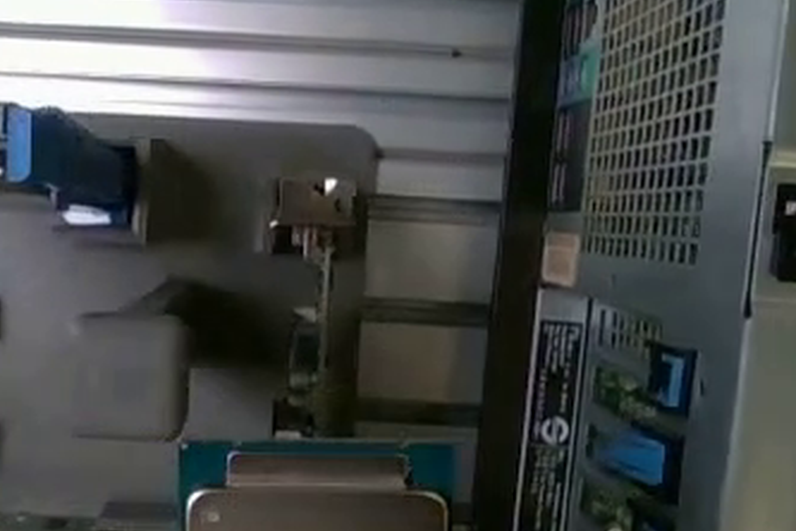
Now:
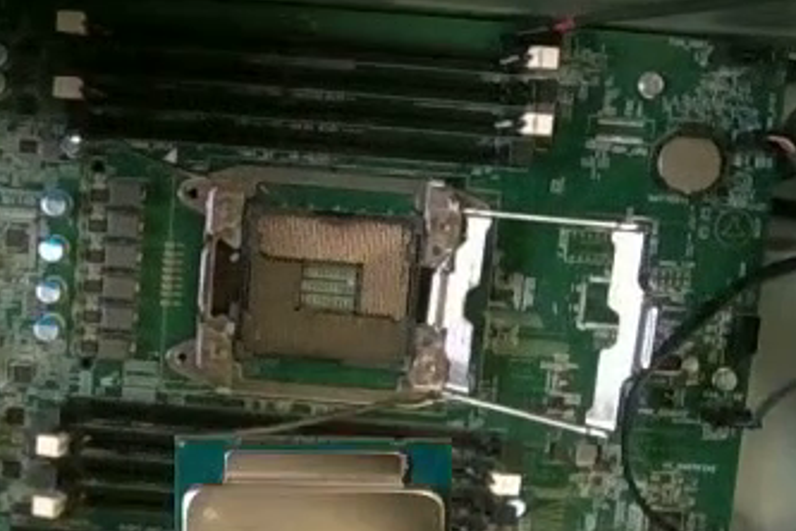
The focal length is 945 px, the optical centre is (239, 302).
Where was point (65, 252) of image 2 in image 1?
hidden
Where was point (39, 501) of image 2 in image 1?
hidden
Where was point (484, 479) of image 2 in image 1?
out of view
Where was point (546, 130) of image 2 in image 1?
out of view
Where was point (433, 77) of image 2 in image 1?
out of view
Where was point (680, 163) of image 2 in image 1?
out of view
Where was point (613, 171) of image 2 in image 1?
out of view
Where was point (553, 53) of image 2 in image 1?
out of view
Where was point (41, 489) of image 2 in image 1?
hidden
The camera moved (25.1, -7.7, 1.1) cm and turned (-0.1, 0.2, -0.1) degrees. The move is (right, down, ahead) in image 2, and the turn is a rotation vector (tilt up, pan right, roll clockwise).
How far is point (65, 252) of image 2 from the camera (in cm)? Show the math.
Same point in image 1: hidden, so can't triangulate
Depth by eye ≈ 32.0 cm
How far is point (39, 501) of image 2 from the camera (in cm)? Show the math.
Same point in image 1: hidden, so can't triangulate
Depth by eye ≈ 31.0 cm
